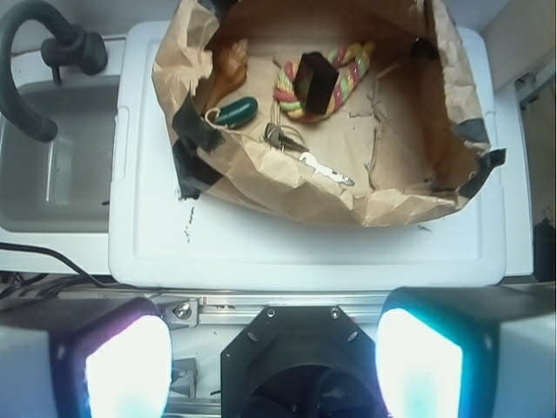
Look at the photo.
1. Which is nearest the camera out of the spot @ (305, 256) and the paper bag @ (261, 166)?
The paper bag is the nearer one.
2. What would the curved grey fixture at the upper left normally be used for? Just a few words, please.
Running water into the sink
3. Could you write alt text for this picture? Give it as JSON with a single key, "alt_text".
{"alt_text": "A robot's view of an open brown paper bag holding a few small objects, resting on a white surface beside a grey sink."}
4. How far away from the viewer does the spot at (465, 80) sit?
Roughly 20.6 centimetres.
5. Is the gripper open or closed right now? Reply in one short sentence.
The gripper is open, with its two glowing fingers held apart.
